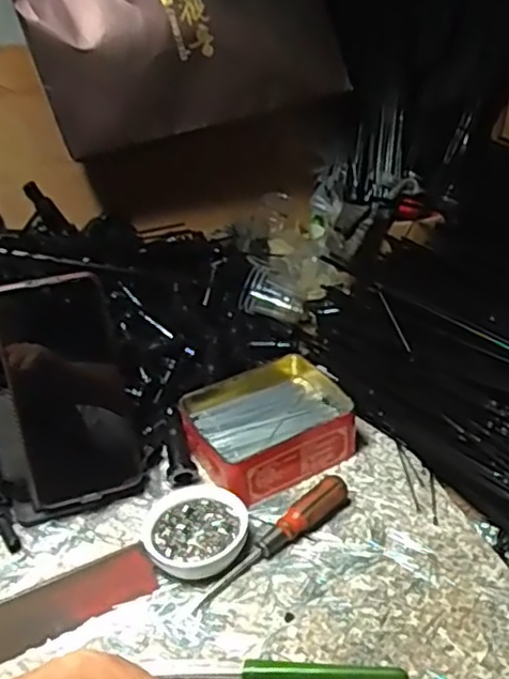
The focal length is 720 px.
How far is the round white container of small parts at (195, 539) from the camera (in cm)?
52.0
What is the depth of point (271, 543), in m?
0.505
